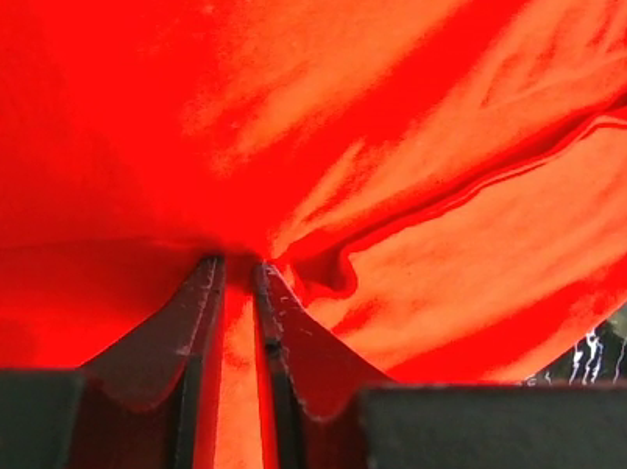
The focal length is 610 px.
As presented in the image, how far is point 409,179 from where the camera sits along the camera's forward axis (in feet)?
0.613

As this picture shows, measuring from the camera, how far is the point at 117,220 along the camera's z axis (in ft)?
0.414

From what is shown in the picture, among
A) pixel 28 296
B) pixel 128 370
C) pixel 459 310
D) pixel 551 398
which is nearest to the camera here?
pixel 551 398

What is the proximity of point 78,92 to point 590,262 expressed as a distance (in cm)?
25.5

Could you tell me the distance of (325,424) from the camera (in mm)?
54

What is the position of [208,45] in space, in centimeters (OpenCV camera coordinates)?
(-2.1, -3.8, 12.0)

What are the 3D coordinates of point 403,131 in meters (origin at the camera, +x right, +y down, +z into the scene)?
(0.024, -0.029, 0.170)

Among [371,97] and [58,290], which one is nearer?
[58,290]

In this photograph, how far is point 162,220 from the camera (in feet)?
0.438

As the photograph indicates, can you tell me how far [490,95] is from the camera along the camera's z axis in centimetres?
19.0

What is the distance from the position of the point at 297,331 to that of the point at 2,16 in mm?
72

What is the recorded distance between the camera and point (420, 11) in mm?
154

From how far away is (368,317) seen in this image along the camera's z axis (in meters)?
0.207

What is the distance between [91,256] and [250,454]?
90 mm

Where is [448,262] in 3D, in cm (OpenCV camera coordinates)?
(4.7, 1.0, 22.2)

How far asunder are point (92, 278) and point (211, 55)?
5.5 cm

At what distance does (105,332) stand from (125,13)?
7.2 centimetres

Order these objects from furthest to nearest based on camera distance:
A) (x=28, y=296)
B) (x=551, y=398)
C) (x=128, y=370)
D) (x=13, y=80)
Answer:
(x=28, y=296)
(x=13, y=80)
(x=128, y=370)
(x=551, y=398)

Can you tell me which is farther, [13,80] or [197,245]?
[197,245]

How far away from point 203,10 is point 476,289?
16.6 cm

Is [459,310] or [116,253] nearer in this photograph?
[116,253]

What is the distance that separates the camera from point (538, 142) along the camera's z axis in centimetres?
22.5

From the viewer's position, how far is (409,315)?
0.730 feet
